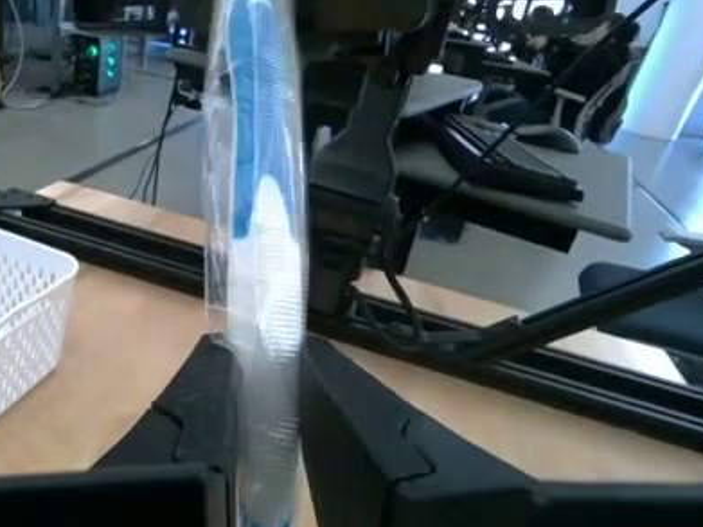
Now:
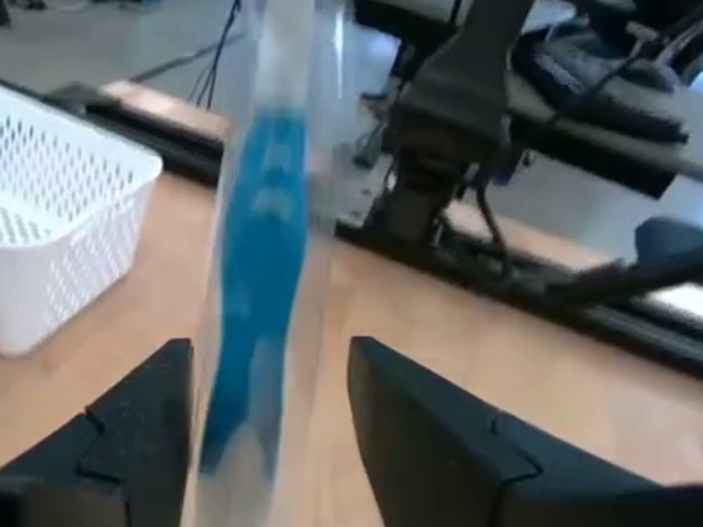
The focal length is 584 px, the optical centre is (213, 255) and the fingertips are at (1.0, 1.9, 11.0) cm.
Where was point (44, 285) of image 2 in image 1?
out of view
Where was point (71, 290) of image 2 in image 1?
out of view
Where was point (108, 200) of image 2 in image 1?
[31, 301]
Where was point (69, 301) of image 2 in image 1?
out of view
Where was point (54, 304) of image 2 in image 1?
out of view
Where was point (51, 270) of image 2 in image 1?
out of view
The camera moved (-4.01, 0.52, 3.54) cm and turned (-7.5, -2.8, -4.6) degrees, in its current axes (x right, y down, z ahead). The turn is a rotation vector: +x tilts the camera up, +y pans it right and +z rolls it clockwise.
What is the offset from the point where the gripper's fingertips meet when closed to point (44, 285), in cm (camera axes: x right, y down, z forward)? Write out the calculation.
Match in image 1: out of view, so can't triangulate
Depth by eye ≈ 31.0 cm
Right of the camera = (x − centre x) × depth ÷ focal length = (44 − 213) × 31.0 ÷ 584 = -9.0 cm
Down from the camera = (y − centre y) × depth ÷ focal length = (285 − 255) × 31.0 ÷ 584 = 1.6 cm
From the fingertips = (right, down, depth) − fingertips = (-9.0, 1.6, 31.0) − (1.0, 1.9, 11.0) = (-10.0, -0.3, 20.0) cm
Between the fingers? no
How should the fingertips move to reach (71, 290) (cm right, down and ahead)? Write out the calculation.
Match in image 1: out of view, so can't triangulate
Depth by eye ≈ 34.2 cm
Right of the camera = (x − centre x) × depth ÷ focal length = (71 − 213) × 34.2 ÷ 584 = -8.3 cm
Down from the camera = (y − centre y) × depth ÷ focal length = (290 − 255) × 34.2 ÷ 584 = 2.0 cm
From the fingertips = (right, down, depth) − fingertips = (-8.3, 2.0, 34.2) − (1.0, 1.9, 11.0) = (-9.3, 0.1, 23.2) cm
Between the fingers? no
